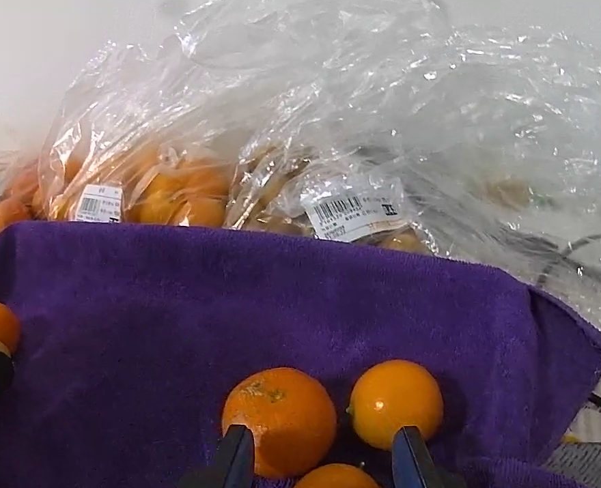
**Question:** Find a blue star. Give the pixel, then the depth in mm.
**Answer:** Blue star not visible.

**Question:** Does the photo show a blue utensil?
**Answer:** No.

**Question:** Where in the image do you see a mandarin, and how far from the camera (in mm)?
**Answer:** [279, 417], 129 millimetres

